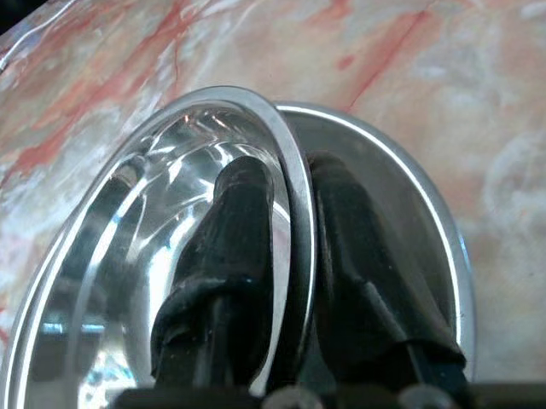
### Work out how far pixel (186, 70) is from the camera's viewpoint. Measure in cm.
29.9

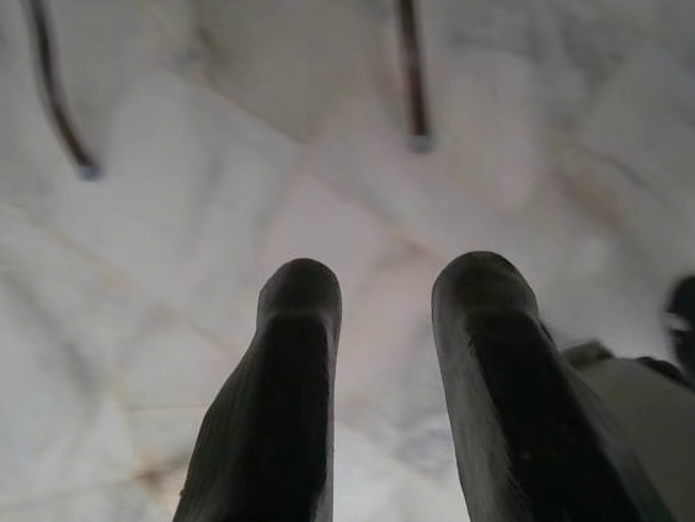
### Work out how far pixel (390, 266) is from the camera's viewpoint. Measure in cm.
56.3

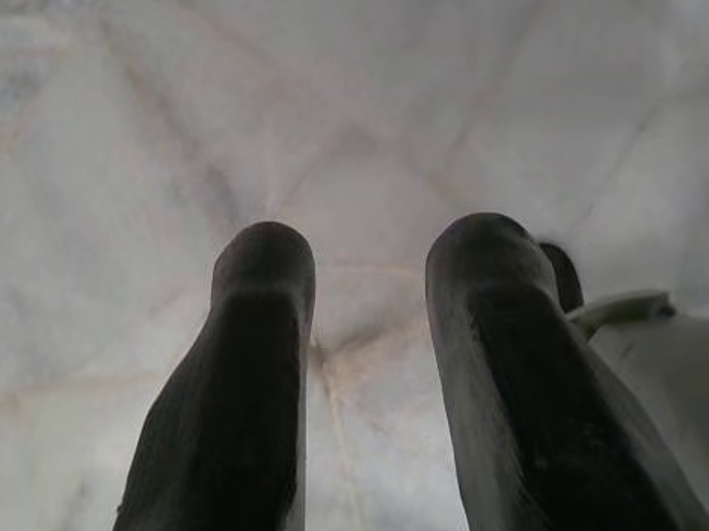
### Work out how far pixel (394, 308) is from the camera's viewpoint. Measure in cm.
57.0

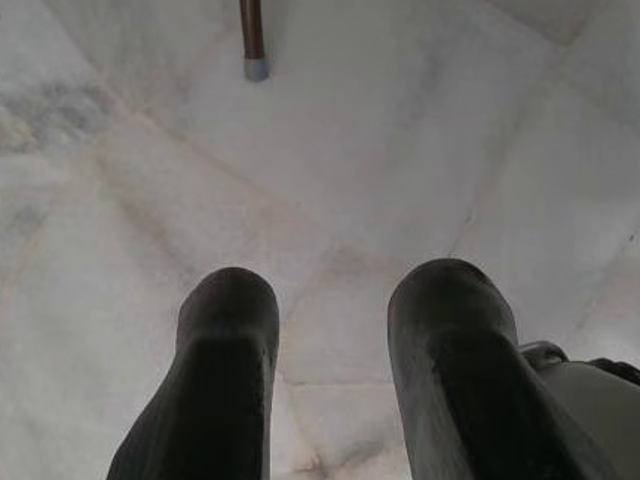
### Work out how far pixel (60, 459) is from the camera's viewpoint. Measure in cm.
61.5

